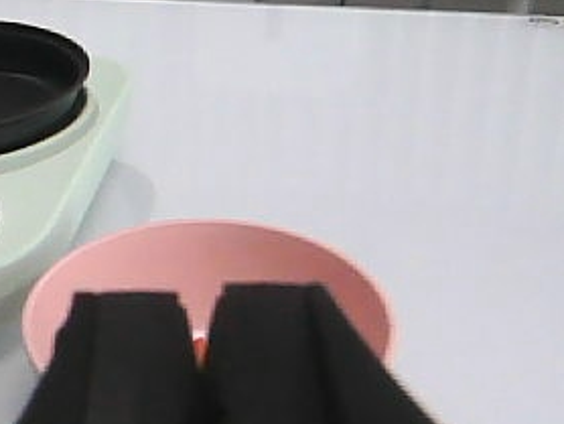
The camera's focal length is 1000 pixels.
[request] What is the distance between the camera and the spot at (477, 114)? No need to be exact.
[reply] approx. 691 millimetres
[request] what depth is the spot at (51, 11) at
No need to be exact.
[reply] approx. 853 millimetres
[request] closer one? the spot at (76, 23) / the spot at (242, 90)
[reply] the spot at (242, 90)
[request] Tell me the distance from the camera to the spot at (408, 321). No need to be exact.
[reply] approx. 474 millimetres
